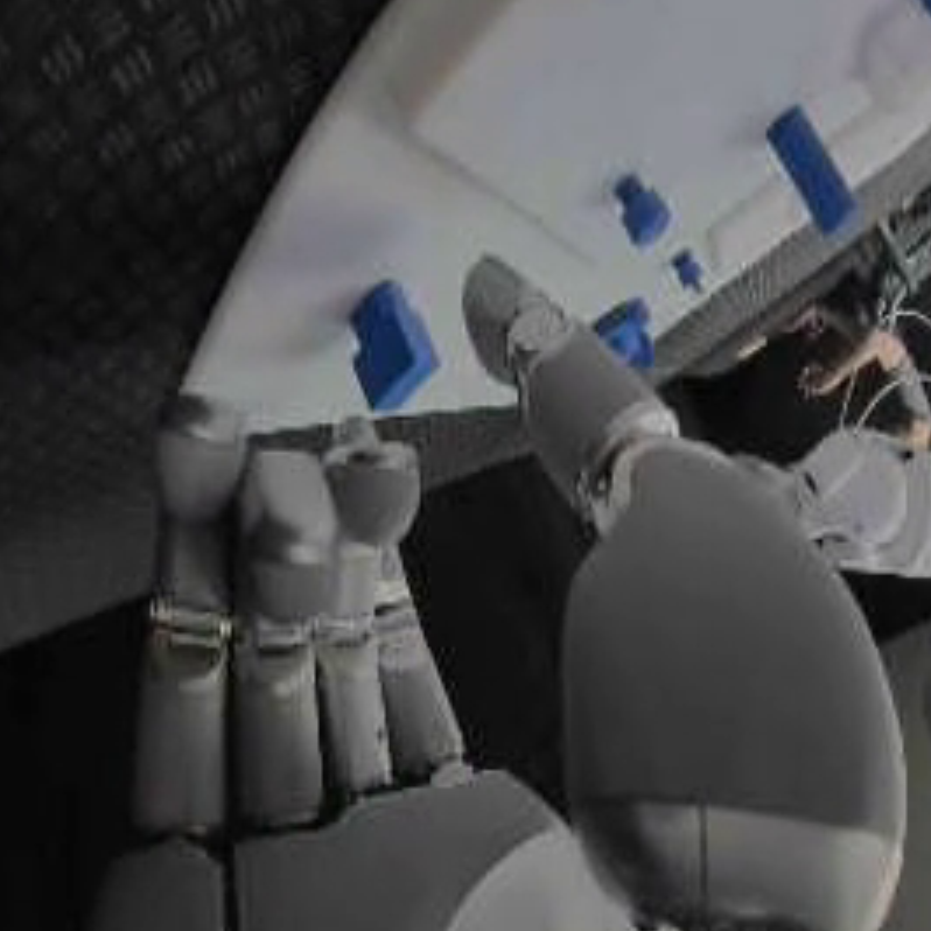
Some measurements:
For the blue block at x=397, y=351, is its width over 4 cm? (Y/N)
N

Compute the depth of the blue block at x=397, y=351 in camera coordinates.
approx. 12.0 cm

